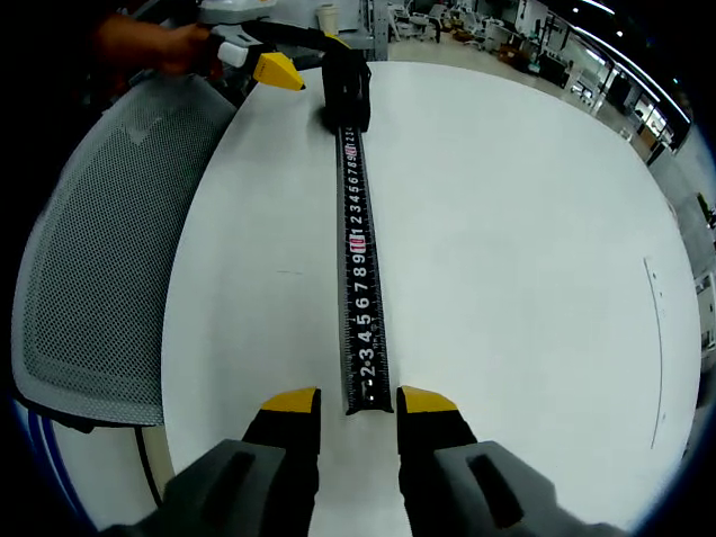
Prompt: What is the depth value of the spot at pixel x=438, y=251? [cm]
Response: 16.4 centimetres

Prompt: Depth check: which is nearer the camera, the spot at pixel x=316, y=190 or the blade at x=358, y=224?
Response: the blade at x=358, y=224

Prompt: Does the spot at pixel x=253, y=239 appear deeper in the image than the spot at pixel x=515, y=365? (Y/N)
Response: Y

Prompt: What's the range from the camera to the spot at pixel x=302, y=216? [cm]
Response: 18.2 centimetres

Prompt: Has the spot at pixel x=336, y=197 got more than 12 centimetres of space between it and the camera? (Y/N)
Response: Y

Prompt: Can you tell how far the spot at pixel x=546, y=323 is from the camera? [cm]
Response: 13.6 centimetres

